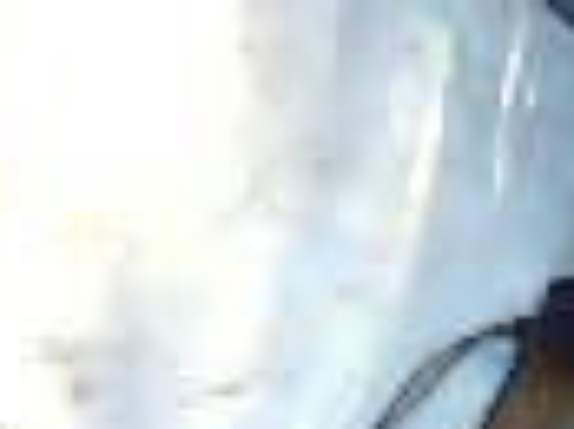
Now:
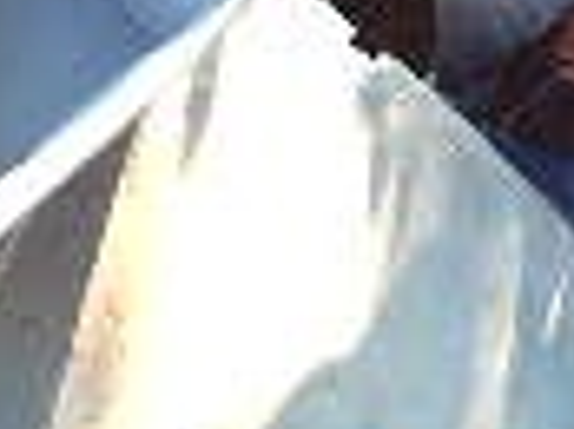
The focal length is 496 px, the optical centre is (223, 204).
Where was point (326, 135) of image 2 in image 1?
out of view
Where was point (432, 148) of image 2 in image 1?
out of view
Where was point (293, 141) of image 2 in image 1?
out of view
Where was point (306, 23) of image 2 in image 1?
out of view
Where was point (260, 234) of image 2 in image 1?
out of view
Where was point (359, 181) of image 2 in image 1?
out of view
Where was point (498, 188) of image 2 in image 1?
out of view
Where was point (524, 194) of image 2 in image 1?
out of view
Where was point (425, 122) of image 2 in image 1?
out of view
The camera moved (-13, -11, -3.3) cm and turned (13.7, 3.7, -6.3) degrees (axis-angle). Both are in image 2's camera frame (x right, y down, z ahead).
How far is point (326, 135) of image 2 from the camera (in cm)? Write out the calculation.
In image 1: out of view, so can't triangulate
Estimated depth ≈ 38.8 cm
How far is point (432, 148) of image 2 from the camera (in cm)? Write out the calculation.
In image 1: out of view, so can't triangulate
Estimated depth ≈ 43.3 cm
